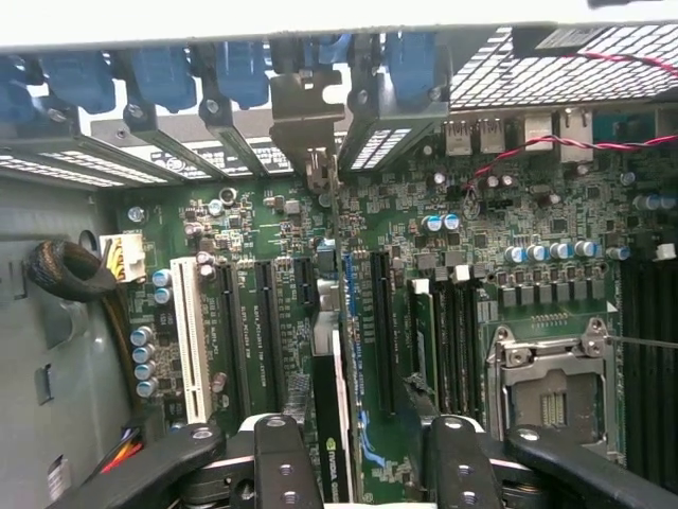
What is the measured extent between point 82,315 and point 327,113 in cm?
14.6

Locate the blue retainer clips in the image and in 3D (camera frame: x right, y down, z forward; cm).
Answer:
(237, 70), at (-2.4, -4.5, 10.0)

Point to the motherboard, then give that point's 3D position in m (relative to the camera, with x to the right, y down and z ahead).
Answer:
[509, 212], at (0.095, -0.026, 0.230)

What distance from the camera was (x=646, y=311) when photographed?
23.6 cm

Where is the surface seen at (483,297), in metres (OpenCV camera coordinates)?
(0.081, 0.021, 0.232)

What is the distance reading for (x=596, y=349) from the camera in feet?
0.768

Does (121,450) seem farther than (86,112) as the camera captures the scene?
Yes

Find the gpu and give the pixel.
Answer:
[337,318]

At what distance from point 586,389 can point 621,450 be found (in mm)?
44

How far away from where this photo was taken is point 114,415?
0.211 m

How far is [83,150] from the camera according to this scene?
0.123 metres

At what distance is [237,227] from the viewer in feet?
0.729

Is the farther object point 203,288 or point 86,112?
point 203,288

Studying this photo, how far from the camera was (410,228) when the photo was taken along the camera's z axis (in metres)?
0.227

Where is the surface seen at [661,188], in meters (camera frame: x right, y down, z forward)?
(0.185, -0.041, 0.235)

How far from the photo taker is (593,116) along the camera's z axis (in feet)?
0.668

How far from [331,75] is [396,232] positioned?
128mm

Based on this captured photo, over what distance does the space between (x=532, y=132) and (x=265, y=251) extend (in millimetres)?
147

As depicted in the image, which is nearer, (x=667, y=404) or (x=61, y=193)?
(x=61, y=193)

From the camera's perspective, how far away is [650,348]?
0.781ft
